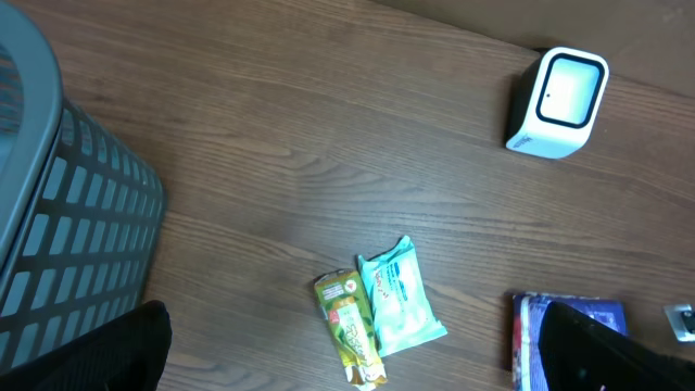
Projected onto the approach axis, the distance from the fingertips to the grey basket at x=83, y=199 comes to 155 millimeters.
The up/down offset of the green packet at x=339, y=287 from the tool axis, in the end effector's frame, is 206 millimeters down.
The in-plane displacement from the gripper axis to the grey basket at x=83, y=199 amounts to 193 millimeters left and 41 millimeters down.
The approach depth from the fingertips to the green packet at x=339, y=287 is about 255 millimeters.
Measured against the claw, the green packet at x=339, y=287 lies left.
